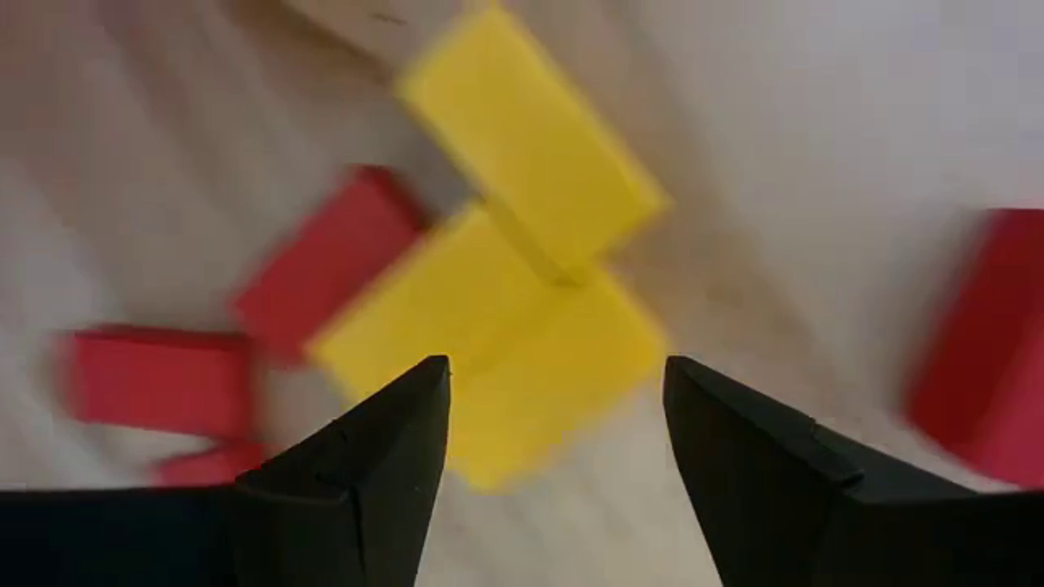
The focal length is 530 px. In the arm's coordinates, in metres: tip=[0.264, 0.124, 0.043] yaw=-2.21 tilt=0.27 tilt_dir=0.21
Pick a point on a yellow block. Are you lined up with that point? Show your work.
Yellow block: at (486, 90)
Spot straight below the gripper: (578, 353)
Error right in the picture: about -0.021 m
Error up in the picture: about 0.060 m
Picture right, in the arm's axes = (cos(yaw), sin(yaw)) = (cos(-2.21), sin(-2.21)) = (-0.597, -0.803)
Picture up, in the arm's axes = (-sin(yaw), cos(yaw)) = (0.803, -0.597)
Move = error right * picture right + error up * picture up = -0.021 * (-0.597, -0.803) + 0.060 * (0.803, -0.597) = (0.061, -0.019) m
New position = tip + move = (0.264, 0.124) + (0.061, -0.019) = (0.325, 0.105) m
Length of the move = sqrt(0.061^2 + (-0.019)^2) = 0.064 m
Lined up (within 0.02 m)? 0.064 >= 0.02, so no
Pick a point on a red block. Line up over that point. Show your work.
Red block: at (367, 225)
Spot straight below the gripper: (578, 353)
Error right in the picture: about -0.058 m
Error up in the picture: about 0.030 m
Picture right, in the arm's axes = (cos(yaw), sin(yaw)) = (cos(-2.21), sin(-2.21)) = (-0.597, -0.803)
Picture up, in the arm's axes = (-sin(yaw), cos(yaw)) = (0.803, -0.597)
Move = error right * picture right + error up * picture up = -0.058 * (-0.597, -0.803) + 0.030 * (0.803, -0.597) = (0.059, 0.029) m
New position = tip + move = (0.264, 0.124) + (0.059, 0.029) = (0.323, 0.153) m
Length of the move = sqrt(0.059^2 + 0.029^2) = 0.066 m
Lined up already (within 0.02 m)? 0.066 >= 0.02, so no
